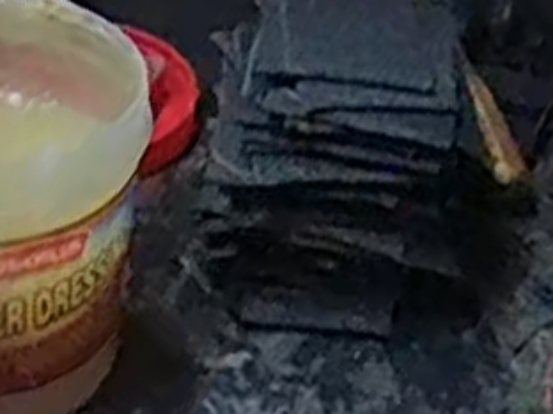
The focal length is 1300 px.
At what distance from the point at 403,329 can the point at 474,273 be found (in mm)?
49

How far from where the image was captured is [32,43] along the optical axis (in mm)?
490

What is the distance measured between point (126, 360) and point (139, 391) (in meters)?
0.016

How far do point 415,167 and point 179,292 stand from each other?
4.79 inches

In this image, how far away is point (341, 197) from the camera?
0.513 metres

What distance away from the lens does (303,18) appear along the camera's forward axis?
52.5cm

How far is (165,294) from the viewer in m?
0.557

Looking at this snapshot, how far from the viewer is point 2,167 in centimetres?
39.4

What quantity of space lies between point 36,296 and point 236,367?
0.382ft

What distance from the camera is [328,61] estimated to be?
50.5 cm

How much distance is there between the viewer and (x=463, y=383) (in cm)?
53.0

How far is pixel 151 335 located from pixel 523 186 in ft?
0.664

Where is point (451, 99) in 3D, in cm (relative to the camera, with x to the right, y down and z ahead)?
(6.8, -4.2, 51.2)

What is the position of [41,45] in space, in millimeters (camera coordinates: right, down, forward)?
(-89, -61, 489)

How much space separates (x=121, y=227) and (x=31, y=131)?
55 mm

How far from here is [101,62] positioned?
480 millimetres

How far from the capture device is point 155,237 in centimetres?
59.8

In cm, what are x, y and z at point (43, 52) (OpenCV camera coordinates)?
(-8.8, -5.9, 49.0)
